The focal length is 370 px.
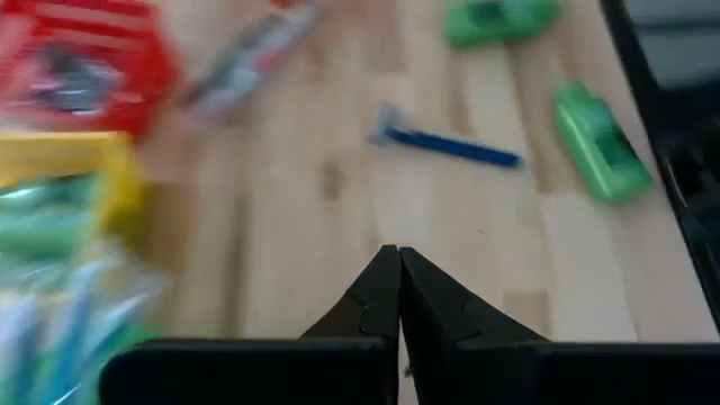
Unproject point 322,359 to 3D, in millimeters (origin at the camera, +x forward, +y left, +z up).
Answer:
(34, 4, -14)

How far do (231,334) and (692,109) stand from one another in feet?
1.31

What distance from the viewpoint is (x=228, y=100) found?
320mm

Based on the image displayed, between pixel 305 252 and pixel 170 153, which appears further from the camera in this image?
pixel 170 153

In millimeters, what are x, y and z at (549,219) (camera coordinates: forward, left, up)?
(270, -140, -10)

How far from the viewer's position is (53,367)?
0.18 m

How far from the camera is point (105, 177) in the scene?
23.8 centimetres

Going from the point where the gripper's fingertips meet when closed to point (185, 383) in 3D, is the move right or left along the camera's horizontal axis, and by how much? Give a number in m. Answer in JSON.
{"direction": "left", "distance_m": 0.027}

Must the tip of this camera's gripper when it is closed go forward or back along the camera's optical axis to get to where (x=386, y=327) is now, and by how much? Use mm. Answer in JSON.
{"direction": "back", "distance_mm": 48}

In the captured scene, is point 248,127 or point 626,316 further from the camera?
point 248,127

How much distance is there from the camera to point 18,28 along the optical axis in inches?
12.69

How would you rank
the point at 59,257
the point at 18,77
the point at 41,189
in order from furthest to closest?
the point at 18,77
the point at 41,189
the point at 59,257

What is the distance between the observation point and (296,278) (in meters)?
0.27

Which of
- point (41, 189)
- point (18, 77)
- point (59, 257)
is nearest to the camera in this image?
point (59, 257)

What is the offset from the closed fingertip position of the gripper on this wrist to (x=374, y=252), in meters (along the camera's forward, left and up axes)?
(0.159, 0.001, -0.015)

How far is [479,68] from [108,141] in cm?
29.5

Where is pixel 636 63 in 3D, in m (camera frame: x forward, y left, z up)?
(0.314, -0.239, 0.124)

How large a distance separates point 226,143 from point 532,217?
0.827ft

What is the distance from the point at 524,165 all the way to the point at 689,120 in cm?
13.7

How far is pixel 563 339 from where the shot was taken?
0.795ft

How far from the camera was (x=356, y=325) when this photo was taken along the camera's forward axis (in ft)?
0.20

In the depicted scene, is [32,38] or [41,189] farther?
[32,38]

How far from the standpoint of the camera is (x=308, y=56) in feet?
1.10

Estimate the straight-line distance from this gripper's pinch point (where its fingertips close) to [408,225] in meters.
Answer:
0.17

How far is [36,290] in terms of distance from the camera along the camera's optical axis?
185 mm

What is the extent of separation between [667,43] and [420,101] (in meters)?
0.23

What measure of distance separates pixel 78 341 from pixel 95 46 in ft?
0.92
